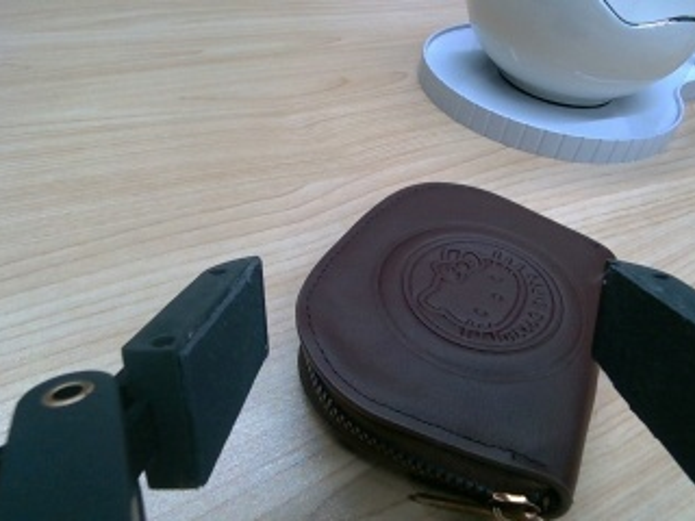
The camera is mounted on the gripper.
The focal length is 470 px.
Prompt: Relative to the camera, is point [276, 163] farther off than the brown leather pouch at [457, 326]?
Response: yes

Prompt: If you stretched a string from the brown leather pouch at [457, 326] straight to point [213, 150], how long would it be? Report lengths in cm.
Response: 15.3

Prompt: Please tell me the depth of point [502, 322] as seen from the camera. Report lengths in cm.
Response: 13.3

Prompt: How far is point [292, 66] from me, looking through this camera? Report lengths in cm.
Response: 30.1

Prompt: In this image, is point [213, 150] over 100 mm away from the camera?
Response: yes

